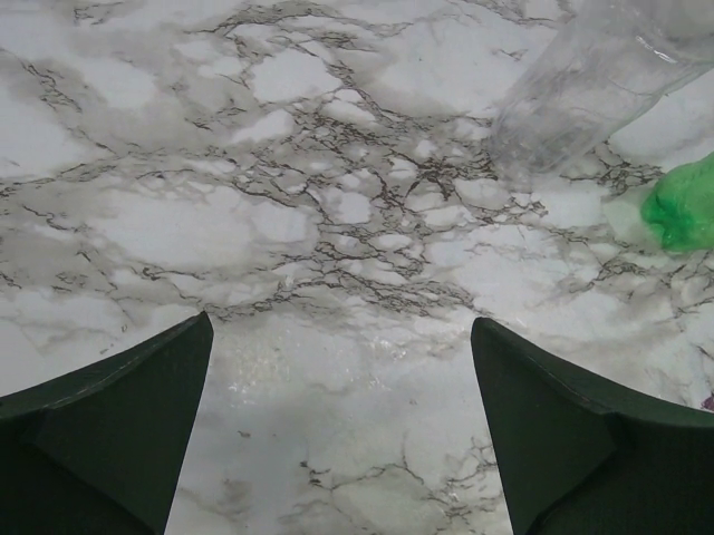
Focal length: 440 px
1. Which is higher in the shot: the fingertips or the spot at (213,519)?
The fingertips.
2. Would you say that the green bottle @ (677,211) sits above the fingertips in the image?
Yes.
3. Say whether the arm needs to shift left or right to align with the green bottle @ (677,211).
Right.
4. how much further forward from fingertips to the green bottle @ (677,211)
0.136m.
